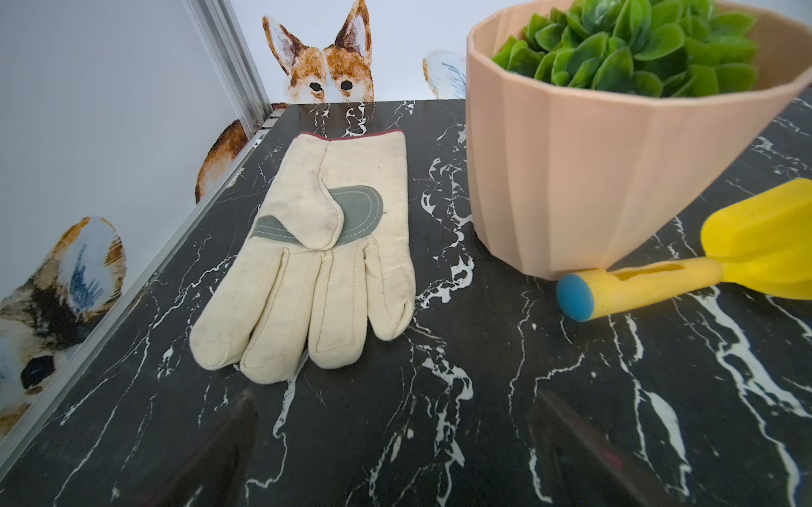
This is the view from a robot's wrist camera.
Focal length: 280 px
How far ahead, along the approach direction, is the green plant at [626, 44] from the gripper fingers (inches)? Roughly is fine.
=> 4 in
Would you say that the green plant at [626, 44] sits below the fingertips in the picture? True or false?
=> False
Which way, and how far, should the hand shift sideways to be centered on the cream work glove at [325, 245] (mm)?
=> 54 mm to the left
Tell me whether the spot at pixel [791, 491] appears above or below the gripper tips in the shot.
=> Below
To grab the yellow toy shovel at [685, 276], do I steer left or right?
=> Right
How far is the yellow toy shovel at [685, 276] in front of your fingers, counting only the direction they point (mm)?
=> 78 mm
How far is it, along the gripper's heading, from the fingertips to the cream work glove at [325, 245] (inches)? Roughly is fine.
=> 5 in
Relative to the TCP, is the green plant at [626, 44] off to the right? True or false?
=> True
